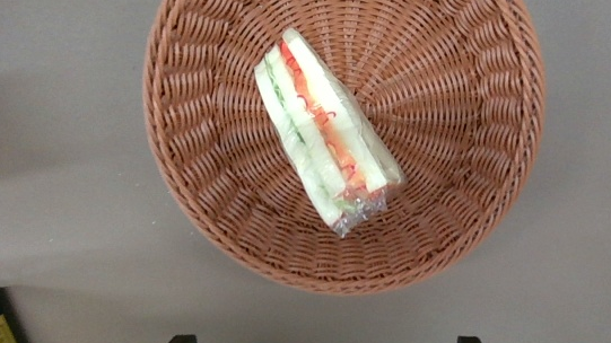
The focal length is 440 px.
Query: If air were blown at the basket at (473, 151) from the outside inward toward the photo's middle, which way would the basket at (473, 151) be pushed, right or left?
Result: left
Query: When the basket at (473, 151) is dragged toward the photo's centre, which side of it trails, left or right?
Result: right
